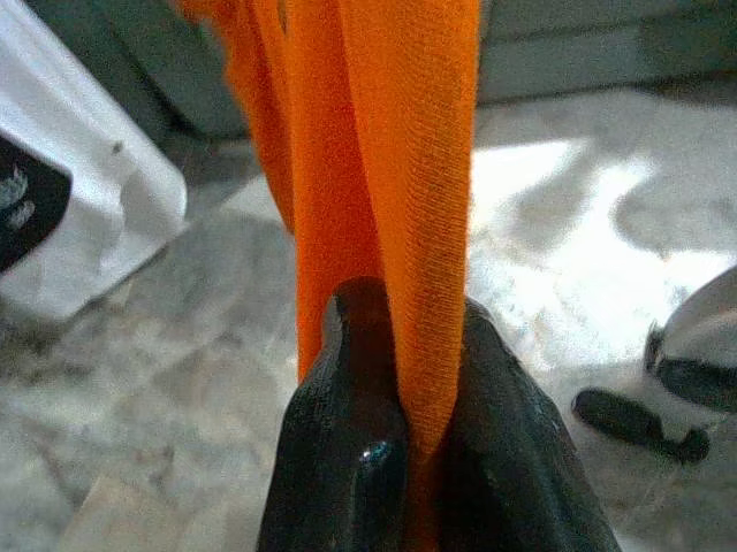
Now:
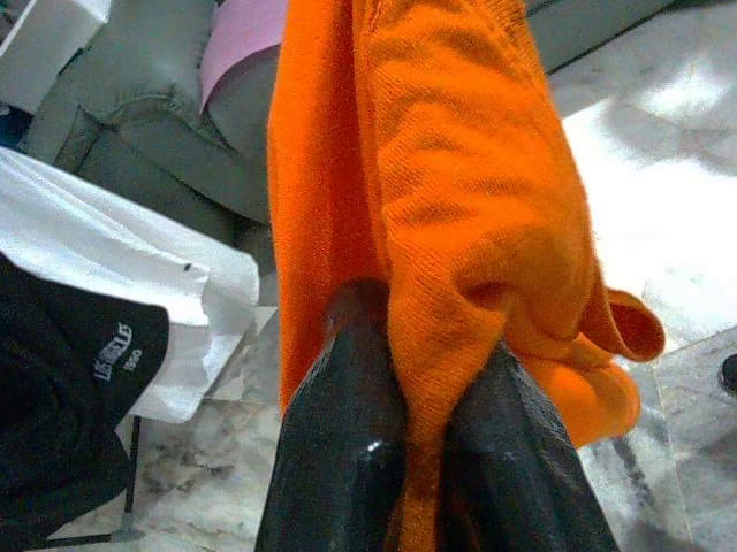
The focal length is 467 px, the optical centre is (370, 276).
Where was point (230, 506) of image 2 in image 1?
[78, 407]
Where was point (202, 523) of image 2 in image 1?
[40, 417]
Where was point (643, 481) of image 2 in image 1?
hidden
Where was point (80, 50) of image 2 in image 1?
out of view
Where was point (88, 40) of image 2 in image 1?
out of view
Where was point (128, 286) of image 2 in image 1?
[37, 139]
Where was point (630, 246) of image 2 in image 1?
[540, 274]
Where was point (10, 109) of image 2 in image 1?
out of view
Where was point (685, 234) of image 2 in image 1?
[586, 278]
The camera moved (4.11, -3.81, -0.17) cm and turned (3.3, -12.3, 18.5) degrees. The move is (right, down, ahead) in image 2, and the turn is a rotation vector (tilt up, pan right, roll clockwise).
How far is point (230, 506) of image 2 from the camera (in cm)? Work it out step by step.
In image 1: (78, 407)
Lens distortion: small
Corrected for the turn = (78, 407) rotated by (-3.3, 12.3, -18.5) degrees = (251, 488)
Shift in x = 251 - 230 = 21 px
Pixels from centre = 251 - 370 = -119 px
Depth = (focal length * move right - pixels from centre * move ahead) / shift = (467 * 4.11 - (-119) * (-0.17)) / 21 = (1919.37 - 20.23) / 21 = 1899.14 / 21 = 90.4 cm
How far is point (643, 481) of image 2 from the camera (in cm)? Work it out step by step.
In image 1: hidden, so can't triangulate
Depth by eye: about 64.8 cm
